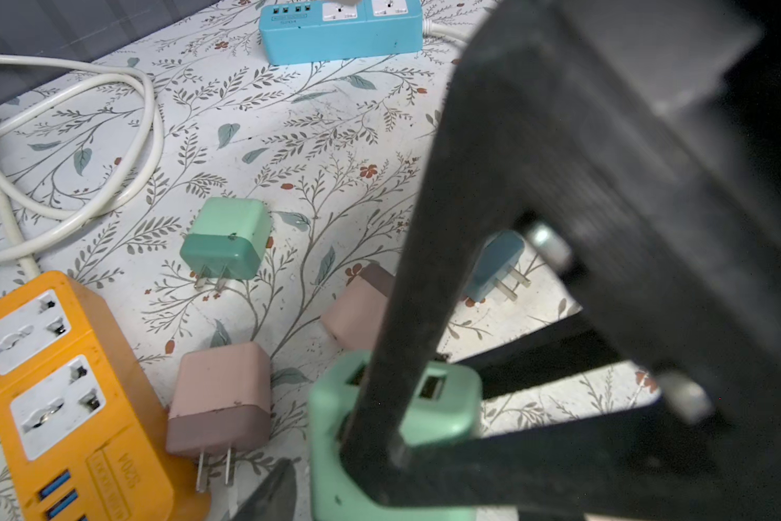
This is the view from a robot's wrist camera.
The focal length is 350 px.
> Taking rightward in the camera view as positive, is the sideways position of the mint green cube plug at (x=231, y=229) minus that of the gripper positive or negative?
negative
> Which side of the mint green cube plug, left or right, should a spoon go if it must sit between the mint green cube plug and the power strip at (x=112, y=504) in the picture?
left
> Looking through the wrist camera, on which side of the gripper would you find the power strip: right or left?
left
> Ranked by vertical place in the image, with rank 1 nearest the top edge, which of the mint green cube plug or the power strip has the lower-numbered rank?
the mint green cube plug
